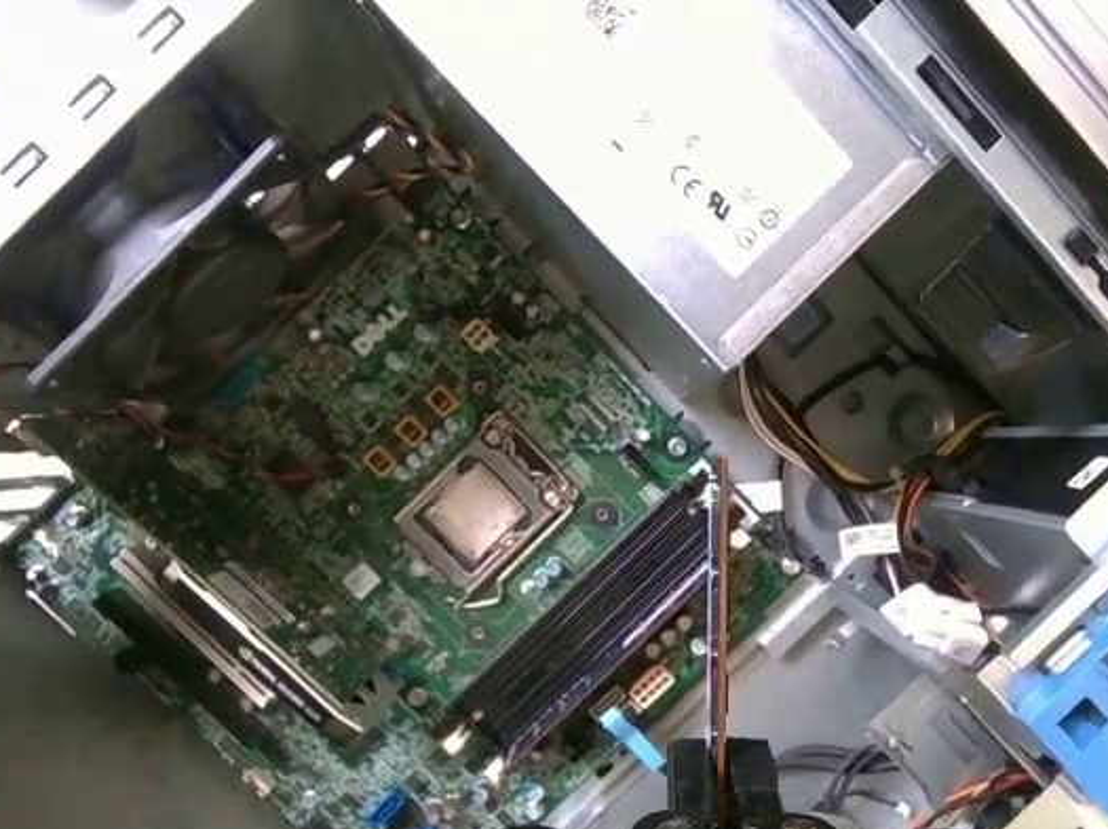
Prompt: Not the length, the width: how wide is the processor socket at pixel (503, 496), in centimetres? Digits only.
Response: 6.6

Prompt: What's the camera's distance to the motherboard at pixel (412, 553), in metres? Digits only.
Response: 0.357

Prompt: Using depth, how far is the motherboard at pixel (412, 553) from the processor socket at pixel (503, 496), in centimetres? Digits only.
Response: 4.6

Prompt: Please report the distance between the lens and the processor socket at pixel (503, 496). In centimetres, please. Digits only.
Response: 35.4

